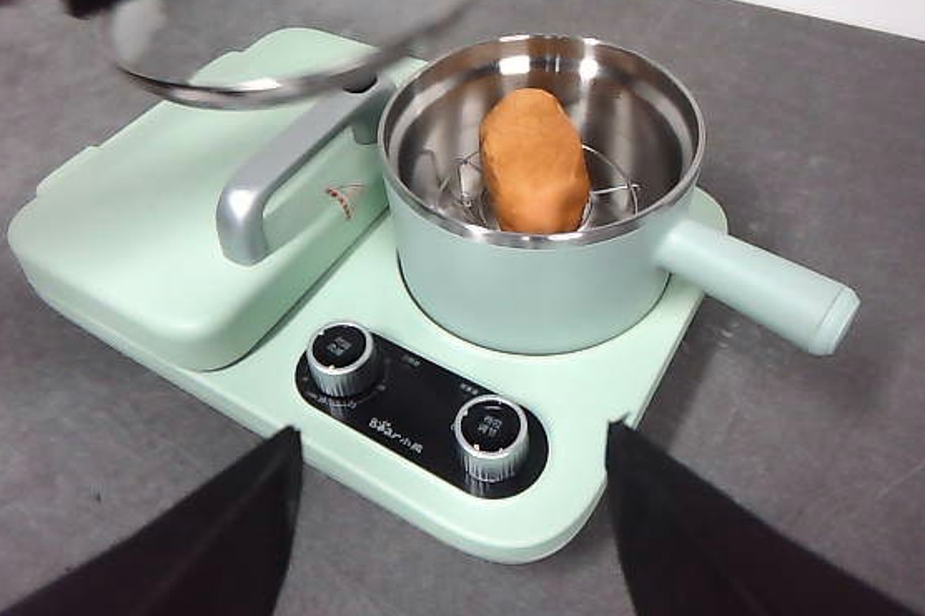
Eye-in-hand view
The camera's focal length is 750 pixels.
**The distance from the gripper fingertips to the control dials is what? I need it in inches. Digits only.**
8.3

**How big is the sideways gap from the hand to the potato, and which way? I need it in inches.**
1.6 to the right

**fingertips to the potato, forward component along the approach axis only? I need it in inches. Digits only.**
9.6

